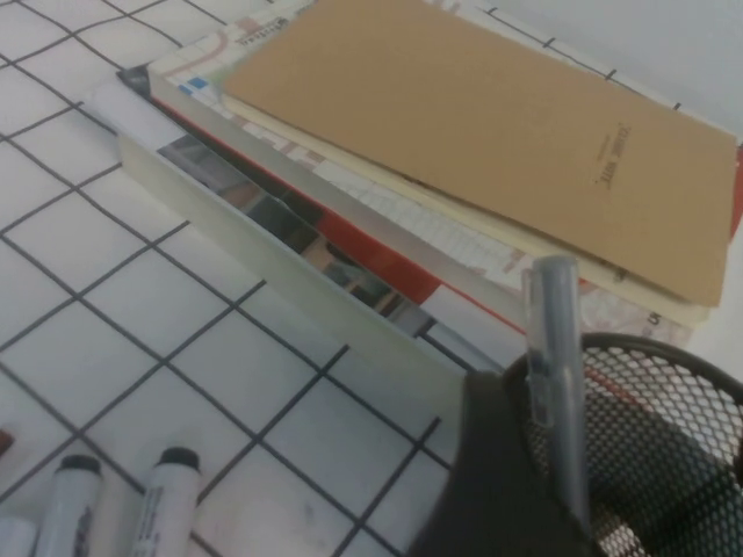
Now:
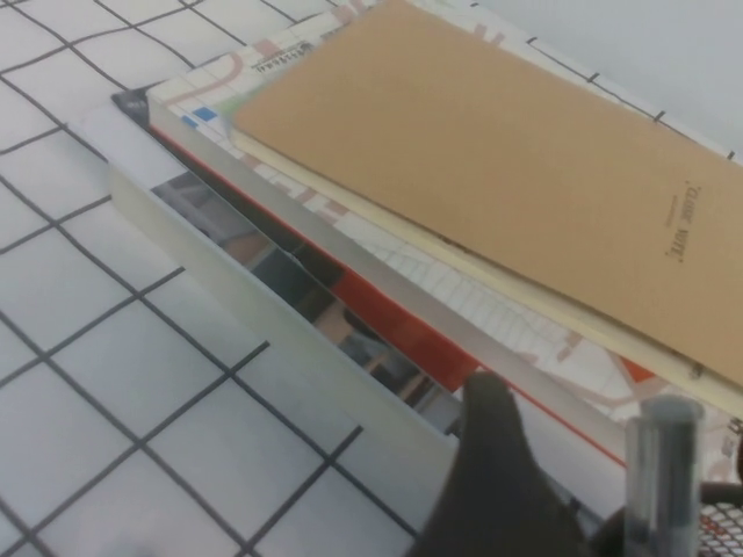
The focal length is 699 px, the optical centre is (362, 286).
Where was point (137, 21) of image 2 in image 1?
[131, 10]
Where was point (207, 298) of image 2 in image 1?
[210, 245]
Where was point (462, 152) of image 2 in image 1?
[422, 106]
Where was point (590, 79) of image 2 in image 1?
[546, 44]
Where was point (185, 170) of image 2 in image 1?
[184, 133]
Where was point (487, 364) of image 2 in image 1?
[444, 279]
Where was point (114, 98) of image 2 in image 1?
[118, 74]
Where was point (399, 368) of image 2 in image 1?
[374, 287]
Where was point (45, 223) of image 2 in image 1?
[67, 188]
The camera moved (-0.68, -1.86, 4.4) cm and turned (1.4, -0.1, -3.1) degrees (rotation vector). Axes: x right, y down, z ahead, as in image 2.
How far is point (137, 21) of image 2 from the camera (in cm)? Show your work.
Match in image 1: (131, 10)
Lens distortion: small
Without the rotation = (131, 10) rotated by (-1.4, 0.1, 3.1) degrees = (149, 18)
Disparity in x = 149 - 137 = 12 px
Pixels from centre = 149 - 362 = -213 px
Depth = (focal length * move right - pixels from centre * move ahead) / disparity = (699 * (-0.68) - (-213) * 4.4) / 12 = (-475.32 - (-937.2)) / 12 = 461.88 / 12 = 38.5 cm
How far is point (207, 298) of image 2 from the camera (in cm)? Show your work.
Match in image 1: (210, 245)
Lens distortion: small
Without the rotation = (210, 245) rotated by (-1.4, 0.1, 3.1) degrees = (213, 254)
Disparity in y = 254 - 298 = -44 px
Pixels from centre = 254 - 286 = -32 px
Depth = (focal length * move down - pixels from centre * move ahead) / disparity = (699 * (-1.86) - (-32) * 4.4) / (-44) = (-1300.14 - (-140.8)) / (-44) = -1159.34 / (-44) = 26.3 cm
